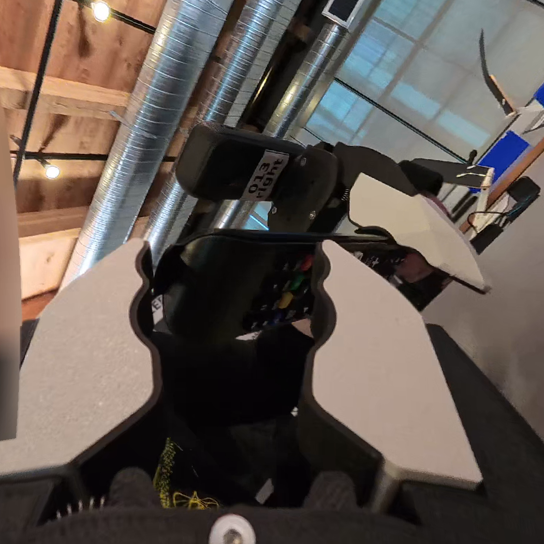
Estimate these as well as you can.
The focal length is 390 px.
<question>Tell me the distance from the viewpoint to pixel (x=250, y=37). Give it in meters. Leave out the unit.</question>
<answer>3.185</answer>
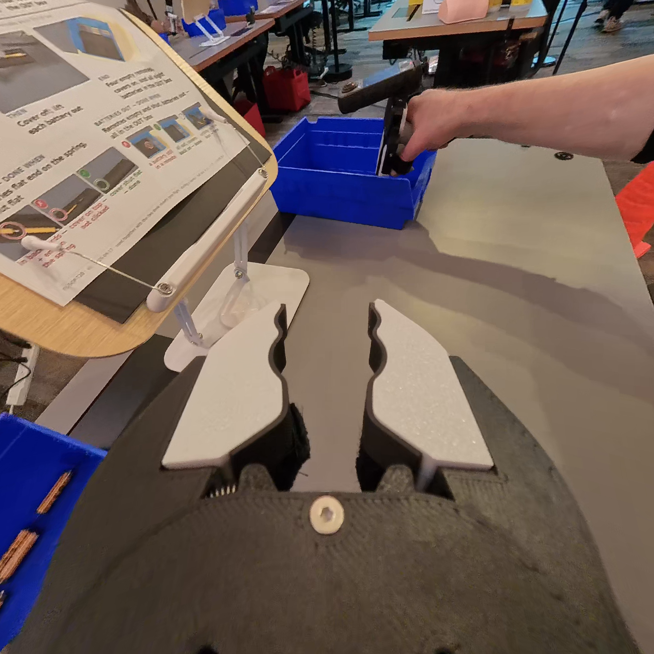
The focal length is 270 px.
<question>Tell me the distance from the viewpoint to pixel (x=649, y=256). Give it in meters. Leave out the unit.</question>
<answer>1.331</answer>
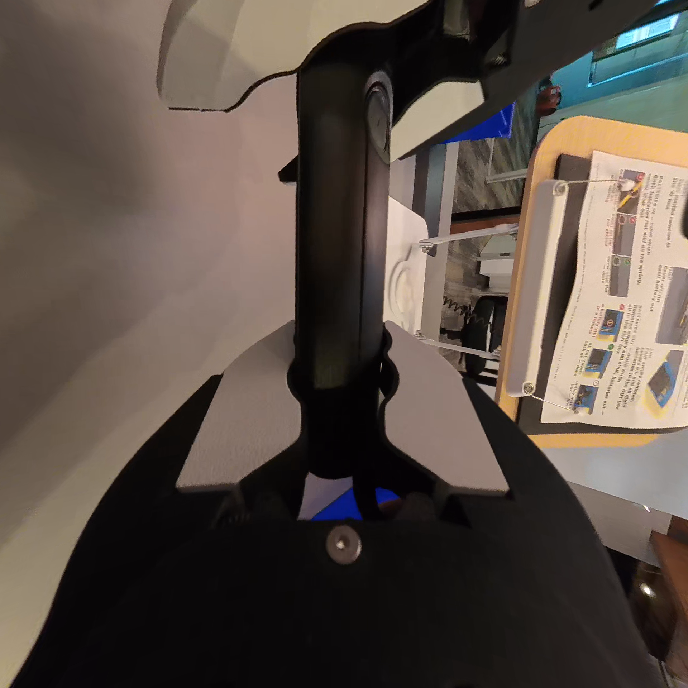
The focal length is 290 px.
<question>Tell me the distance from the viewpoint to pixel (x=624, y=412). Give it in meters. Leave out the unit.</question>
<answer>0.329</answer>
